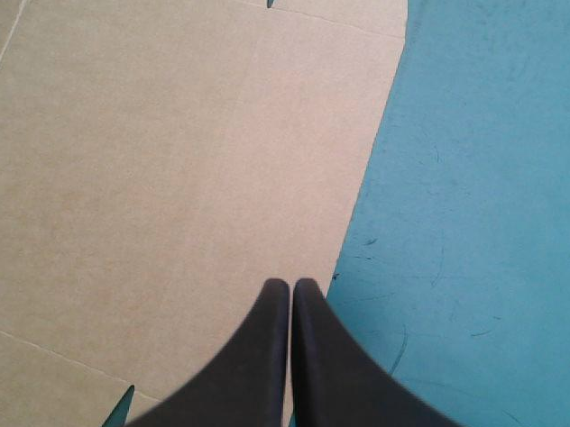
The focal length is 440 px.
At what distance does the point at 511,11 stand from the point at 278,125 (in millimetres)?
181

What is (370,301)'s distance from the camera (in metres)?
0.29

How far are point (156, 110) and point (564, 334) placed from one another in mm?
305

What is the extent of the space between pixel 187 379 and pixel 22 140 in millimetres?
207

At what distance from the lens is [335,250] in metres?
0.30

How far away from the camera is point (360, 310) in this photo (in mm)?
292

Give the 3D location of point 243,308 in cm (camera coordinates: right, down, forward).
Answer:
(-2.8, 6.2, 29.6)

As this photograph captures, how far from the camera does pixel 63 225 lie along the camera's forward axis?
1.030ft

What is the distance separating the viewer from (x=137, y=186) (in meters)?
0.31

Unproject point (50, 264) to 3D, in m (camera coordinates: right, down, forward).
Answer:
(-0.161, 0.035, 0.311)

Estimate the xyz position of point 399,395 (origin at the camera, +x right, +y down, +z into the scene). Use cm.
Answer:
(1.8, 2.8, 7.1)

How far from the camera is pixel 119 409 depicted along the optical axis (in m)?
0.29

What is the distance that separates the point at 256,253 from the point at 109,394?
0.13 metres

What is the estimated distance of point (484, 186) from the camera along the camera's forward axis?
294 mm

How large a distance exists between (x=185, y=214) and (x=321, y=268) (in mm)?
100

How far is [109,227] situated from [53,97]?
0.354ft

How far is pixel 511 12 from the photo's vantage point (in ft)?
1.01

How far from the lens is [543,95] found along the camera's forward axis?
0.978 feet
